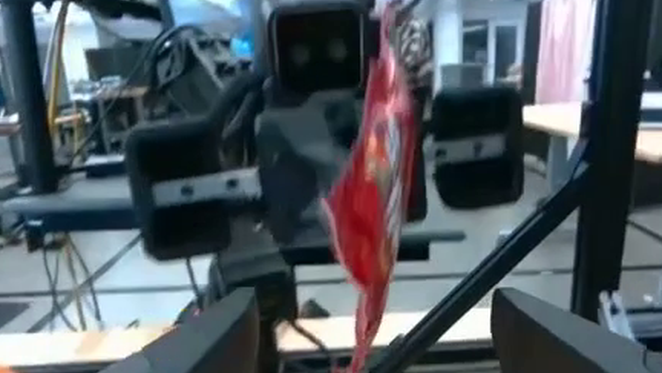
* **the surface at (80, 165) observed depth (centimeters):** 101.7
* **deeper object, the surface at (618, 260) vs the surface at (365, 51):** surface at (618, 260)
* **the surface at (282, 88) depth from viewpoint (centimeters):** 23.8
